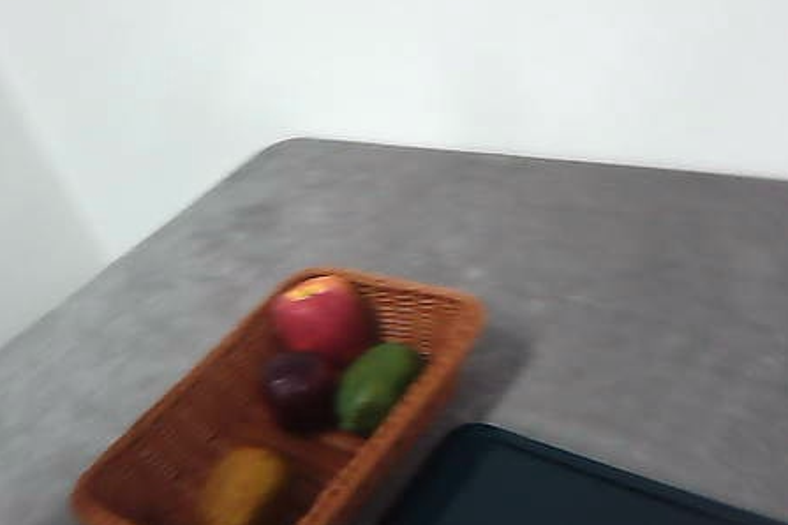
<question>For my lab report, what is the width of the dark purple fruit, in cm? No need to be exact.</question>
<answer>approx. 5 cm</answer>
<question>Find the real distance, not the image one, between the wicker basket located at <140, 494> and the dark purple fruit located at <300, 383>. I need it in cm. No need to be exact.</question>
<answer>approx. 14 cm</answer>
